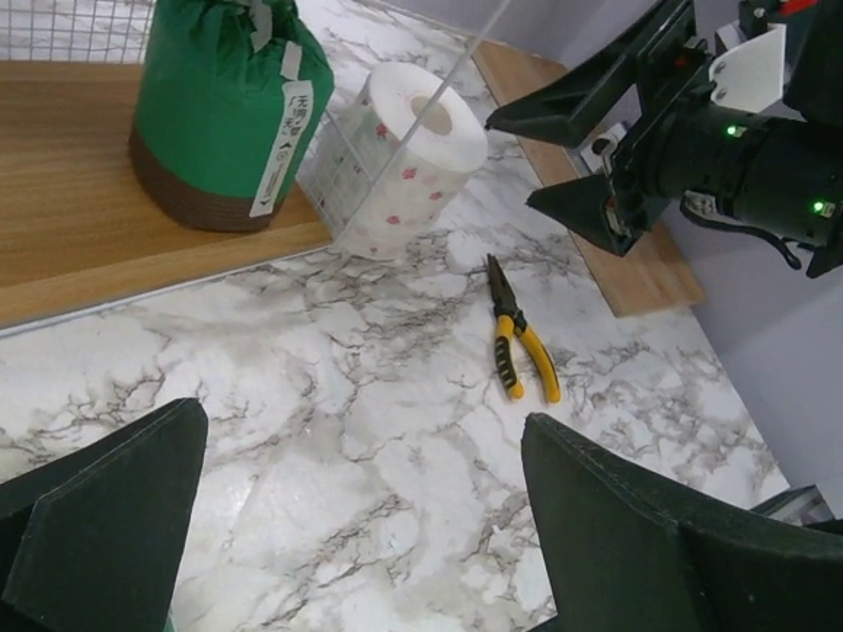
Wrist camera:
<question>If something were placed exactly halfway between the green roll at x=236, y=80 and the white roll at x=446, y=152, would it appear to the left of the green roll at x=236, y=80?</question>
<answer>No.</answer>
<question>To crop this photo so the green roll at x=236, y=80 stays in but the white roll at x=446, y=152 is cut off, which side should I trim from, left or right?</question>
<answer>Right.</answer>
